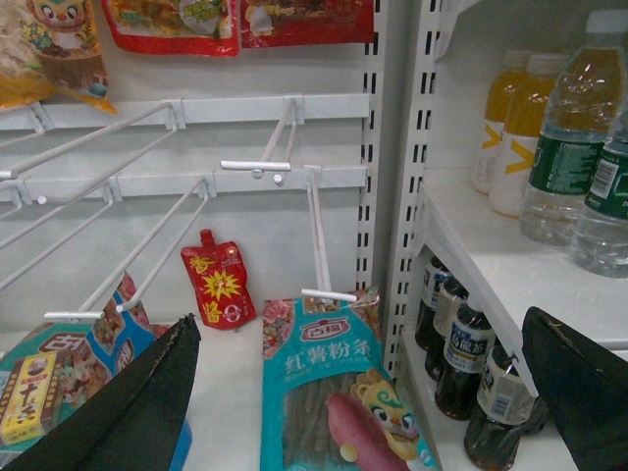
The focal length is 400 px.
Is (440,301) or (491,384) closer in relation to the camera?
(491,384)

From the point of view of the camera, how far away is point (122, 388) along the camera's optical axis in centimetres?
7.3

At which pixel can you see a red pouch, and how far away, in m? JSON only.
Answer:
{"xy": [218, 287], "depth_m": 0.643}

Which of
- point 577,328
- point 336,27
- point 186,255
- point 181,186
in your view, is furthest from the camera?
point 186,255

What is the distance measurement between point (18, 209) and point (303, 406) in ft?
1.55

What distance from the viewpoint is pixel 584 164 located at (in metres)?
0.38

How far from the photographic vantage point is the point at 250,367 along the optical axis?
1.961 ft

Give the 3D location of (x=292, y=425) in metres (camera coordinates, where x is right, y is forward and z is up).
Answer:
(-0.035, 0.481, -0.221)

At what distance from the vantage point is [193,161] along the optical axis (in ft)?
1.80

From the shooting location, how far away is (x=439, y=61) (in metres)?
0.51

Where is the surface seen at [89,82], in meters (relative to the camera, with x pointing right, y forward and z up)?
(-0.259, 0.438, 0.183)

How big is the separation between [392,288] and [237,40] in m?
0.46

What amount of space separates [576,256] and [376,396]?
280mm

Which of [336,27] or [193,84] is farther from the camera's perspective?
[193,84]

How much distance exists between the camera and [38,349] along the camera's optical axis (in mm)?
345

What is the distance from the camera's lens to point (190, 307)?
2.245ft

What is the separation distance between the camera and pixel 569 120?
0.37 m
